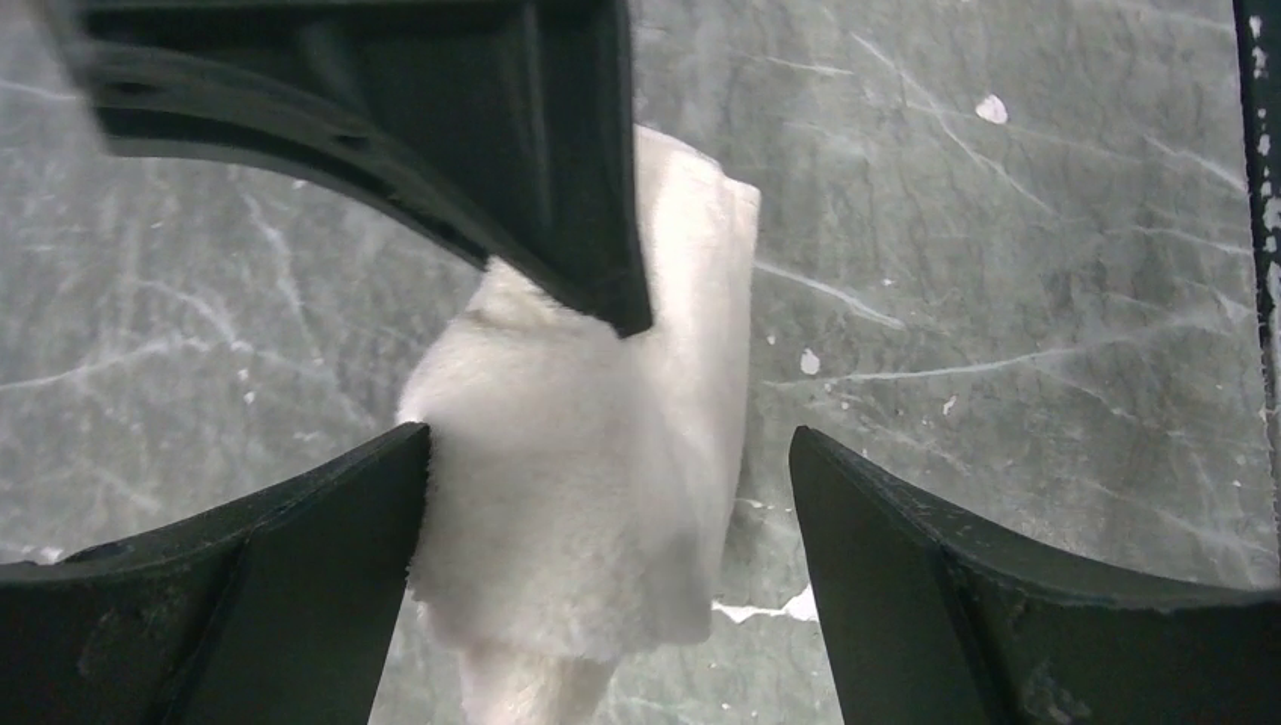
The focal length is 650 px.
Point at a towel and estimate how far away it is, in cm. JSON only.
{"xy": [585, 422], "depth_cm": 13.7}
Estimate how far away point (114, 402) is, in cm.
28.6
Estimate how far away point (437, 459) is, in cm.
13.9
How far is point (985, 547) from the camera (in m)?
0.081
